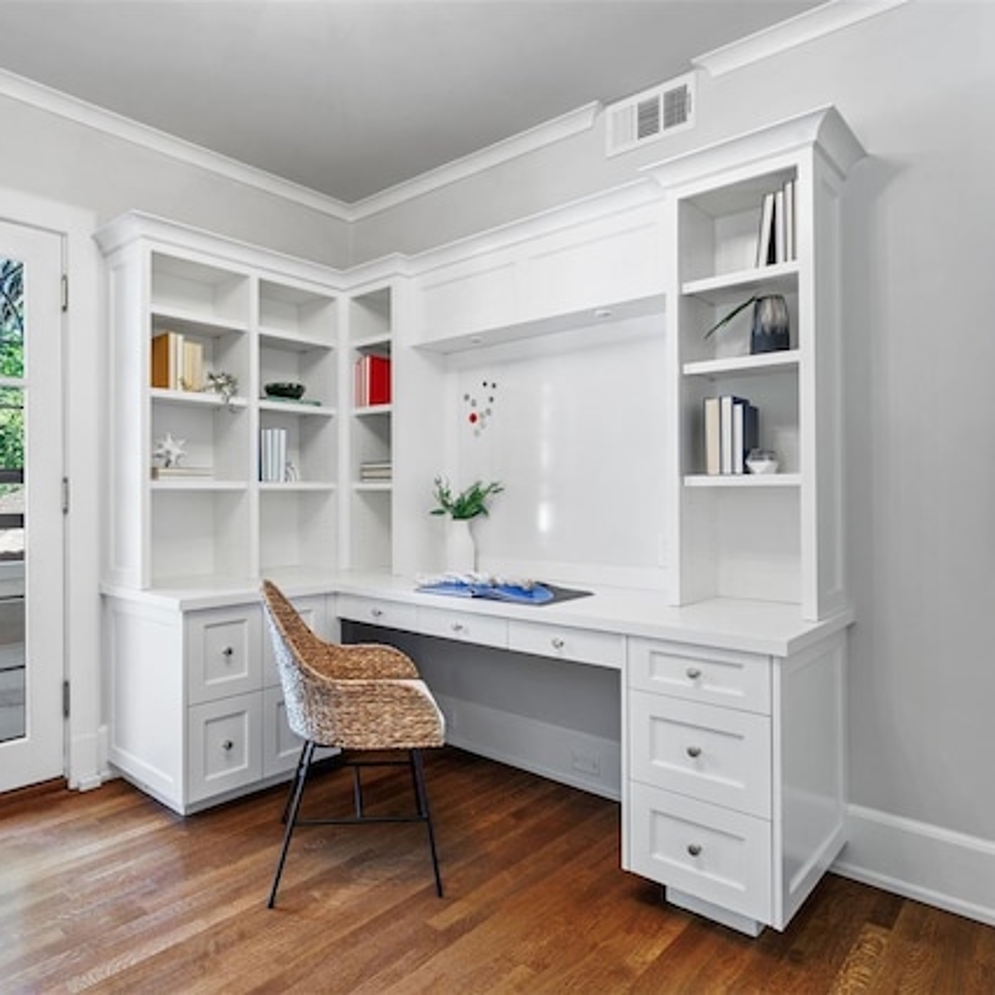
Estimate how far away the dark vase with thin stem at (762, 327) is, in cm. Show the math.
Edge pixels: (704, 336), (791, 336)
Real size ≈ 27.0 cm
Size in pixels = 791 - 704 = 87 px
Focal length ≈ 750 px
Distance from the camera = focal length · real size / size in pixels = 750 · 27.0 / 87 = 232.8 cm
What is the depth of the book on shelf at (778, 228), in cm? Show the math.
Edge pixels: (781, 185), (781, 263)
Real size ≈ 23.6 cm
Size in pixels = 263 - 185 = 78 px
Distance from the camera = focal length · real size / size in pixels = 750 · 23.6 / 78 = 226.9 cm
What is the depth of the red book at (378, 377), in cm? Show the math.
Edge pixels: (379, 355), (378, 406)
Real size ≈ 24.3 cm
Size in pixels = √((379 - 378)² + (406 - 355)²) = 51 px
Distance from the camera = focal length · real size / size in pixels = 750 · 24.3 / 51 = 357.4 cm
